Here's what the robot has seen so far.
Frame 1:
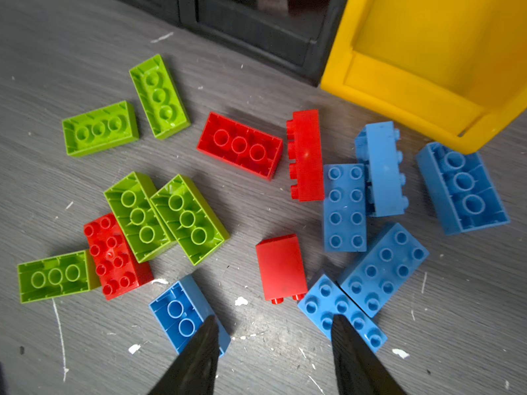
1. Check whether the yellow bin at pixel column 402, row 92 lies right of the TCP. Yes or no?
Yes
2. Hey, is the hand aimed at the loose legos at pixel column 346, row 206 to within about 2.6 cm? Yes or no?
No
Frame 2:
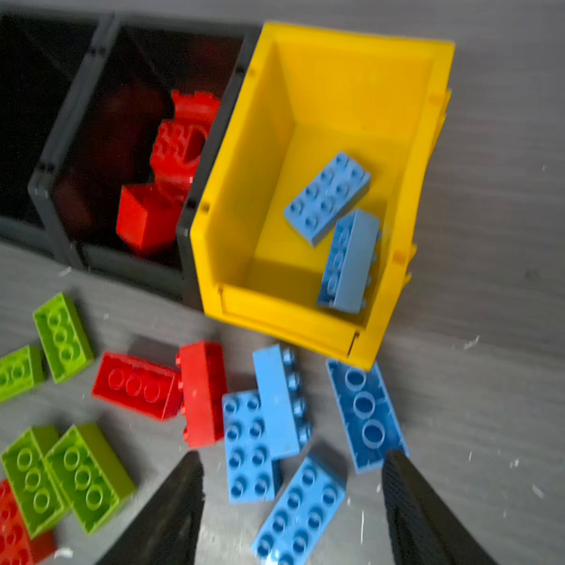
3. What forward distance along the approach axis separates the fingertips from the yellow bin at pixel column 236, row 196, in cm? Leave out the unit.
14.5
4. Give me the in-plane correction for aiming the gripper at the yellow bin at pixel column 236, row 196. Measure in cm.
left 3.6, up 4.4
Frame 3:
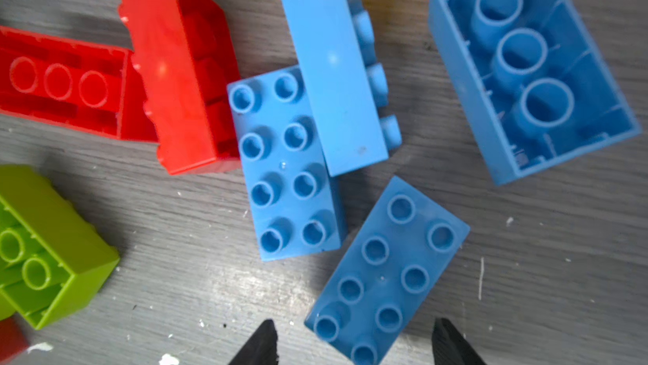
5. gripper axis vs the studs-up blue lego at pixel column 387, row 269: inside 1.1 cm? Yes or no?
No
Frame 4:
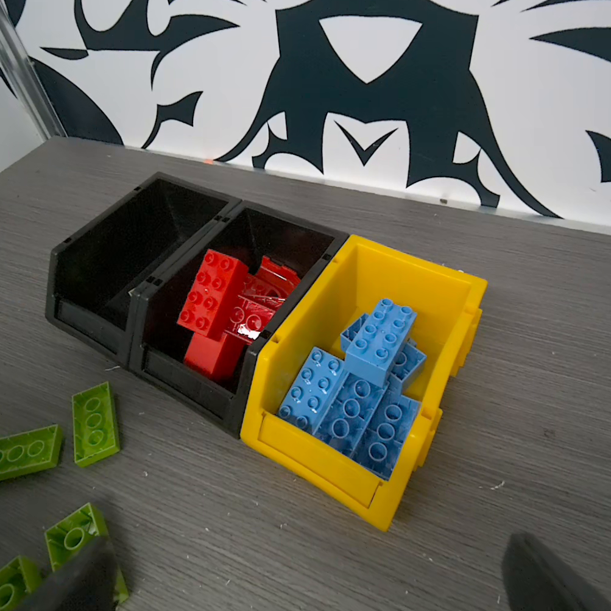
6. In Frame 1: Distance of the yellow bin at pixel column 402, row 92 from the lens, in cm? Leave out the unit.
15.1
